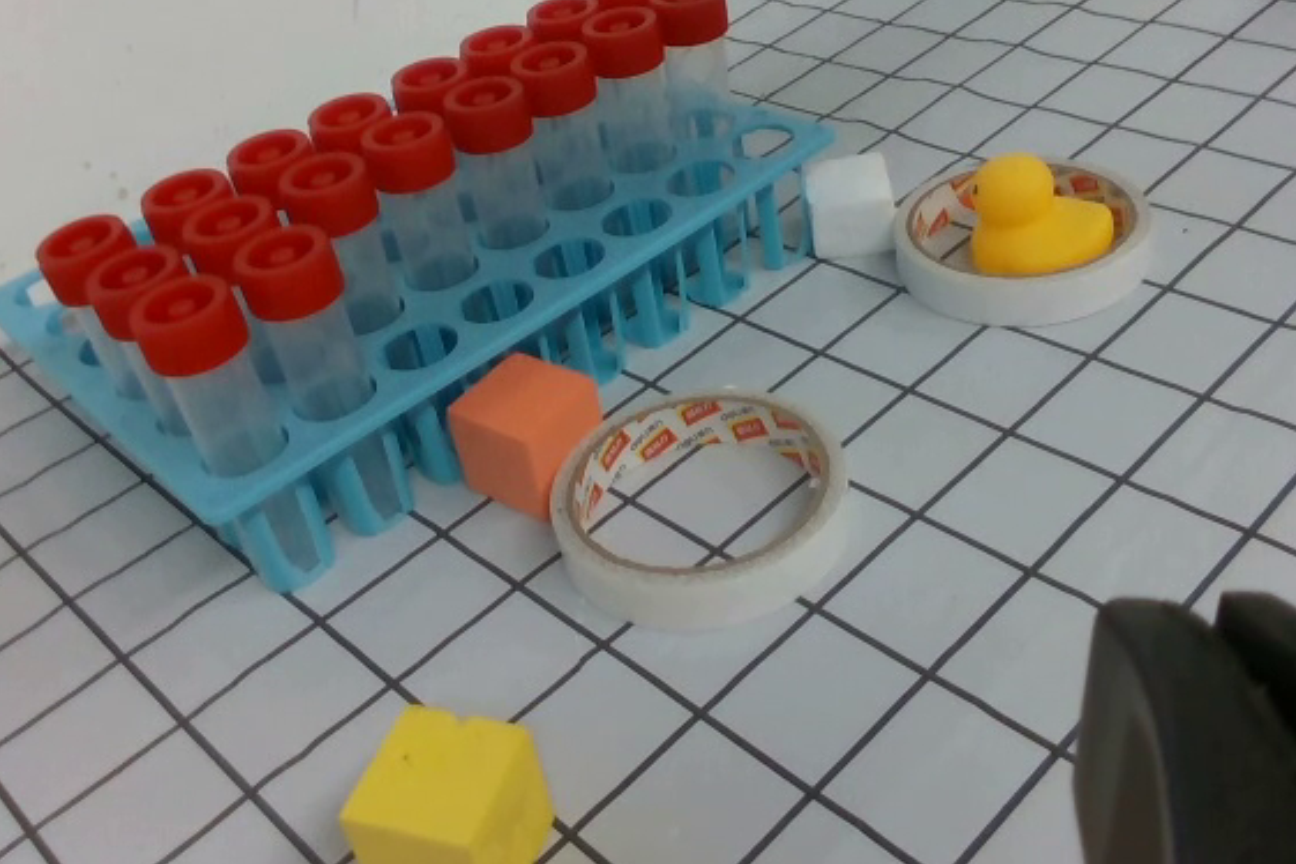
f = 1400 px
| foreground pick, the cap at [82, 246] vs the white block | cap |
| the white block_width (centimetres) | 3.2 |
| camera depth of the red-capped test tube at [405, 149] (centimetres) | 44.9 |
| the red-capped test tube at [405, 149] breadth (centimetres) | 2.6 |
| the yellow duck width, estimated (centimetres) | 4.7 |
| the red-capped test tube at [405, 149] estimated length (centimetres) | 6.0 |
